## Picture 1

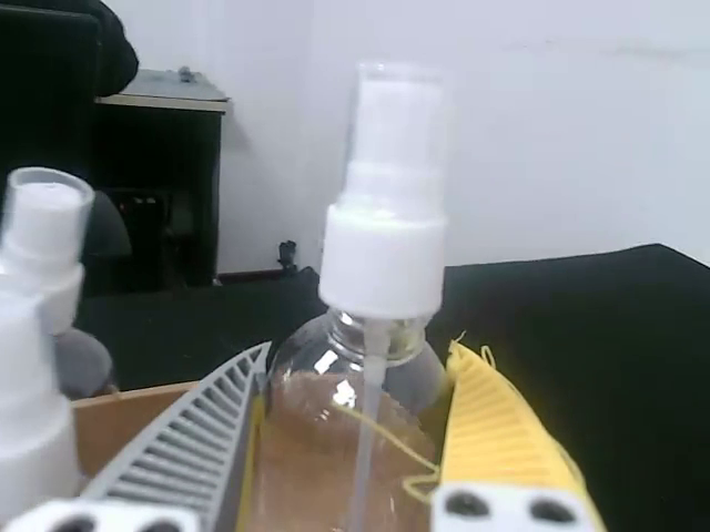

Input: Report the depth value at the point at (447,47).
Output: 36 inches
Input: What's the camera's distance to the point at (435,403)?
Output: 4 inches
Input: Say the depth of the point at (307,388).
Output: 4 inches
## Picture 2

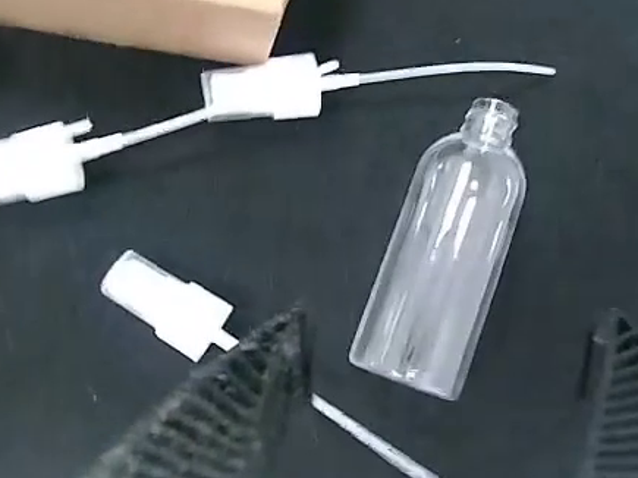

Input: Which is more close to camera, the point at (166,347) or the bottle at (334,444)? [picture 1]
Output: the bottle at (334,444)
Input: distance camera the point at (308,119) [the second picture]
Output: 10 inches
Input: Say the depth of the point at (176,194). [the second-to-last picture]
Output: 65 inches
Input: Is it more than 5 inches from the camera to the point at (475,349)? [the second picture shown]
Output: yes
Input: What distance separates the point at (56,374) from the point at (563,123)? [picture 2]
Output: 9 inches
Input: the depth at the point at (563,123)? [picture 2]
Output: 11 inches
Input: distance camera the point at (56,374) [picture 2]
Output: 9 inches
